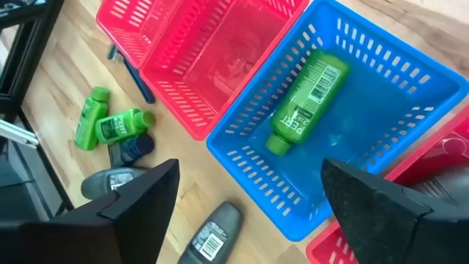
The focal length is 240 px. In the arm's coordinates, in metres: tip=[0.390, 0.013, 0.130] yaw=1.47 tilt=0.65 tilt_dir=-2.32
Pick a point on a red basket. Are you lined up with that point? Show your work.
Red basket: pixel (442, 153)
Going straight down, the gripper lands at: (319, 152)
Offset right in the picture ≈ 0.090 m
Offset up in the picture ≈ 0.003 m
Picture right, in the arm's axes = (cos(yaw), sin(yaw)) = (cos(1.47), sin(1.47)) = (0.101, 0.995)
Picture up, in the arm's axes = (-sin(yaw), cos(yaw)) = (-0.995, 0.101)
Move = offset right × picture right + offset up × picture up = 0.090 × (0.101, 0.995) + 0.003 × (-0.995, 0.101) = (0.006, 0.090) m
Goal = tip + move = (0.390, 0.013) + (0.006, 0.090) = (0.396, 0.103) m
Distance to move = √(0.006² + 0.090²) = 0.090 m
Lined up (within 0.02 m)? 0.090 ≥ 0.02, so no
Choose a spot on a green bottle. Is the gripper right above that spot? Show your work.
Green bottle: pixel (316, 85)
Going straight down, the gripper lands at: (319, 152)
Offset right in the picture ≈ 0.004 m
Offset up in the picture ≈ 0.059 m
Picture right, in the arm's axes = (cos(yaw), sin(yaw)) = (cos(1.47), sin(1.47)) = (0.101, 0.995)
Picture up, in the arm's axes = (-sin(yaw), cos(yaw)) = (-0.995, 0.101)
Move = offset right × picture right + offset up × picture up = 0.004 × (0.101, 0.995) + 0.059 × (-0.995, 0.101) = (-0.058, 0.010) m
Goal = tip + move = (0.390, 0.013) + (-0.058, 0.010) = (0.332, 0.023) m
Distance to move = √((-0.058)² + 0.010²) = 0.059 m
Lined up (within 0.02 m)? 0.059 ≥ 0.02, so no
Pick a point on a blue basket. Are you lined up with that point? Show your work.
Blue basket: pixel (401, 91)
Going straight down, the gripper lands at: (319, 152)
Offset right in the picture ≈ 0.064 m
Offset up in the picture ≈ 0.053 m
Picture right, in the arm's axes = (cos(yaw), sin(yaw)) = (cos(1.47), sin(1.47)) = (0.101, 0.995)
Picture up, in the arm's axes = (-sin(yaw), cos(yaw)) = (-0.995, 0.101)
Move = offset right × picture right + offset up × picture up = 0.064 × (0.101, 0.995) + 0.053 × (-0.995, 0.101) = (-0.046, 0.069) m
Goal = tip + move = (0.390, 0.013) + (-0.046, 0.069) = (0.344, 0.082) m
Distance to move = √((-0.046)² + 0.069²) = 0.083 m
Lined up (within 0.02 m)? 0.083 ≥ 0.02, so no
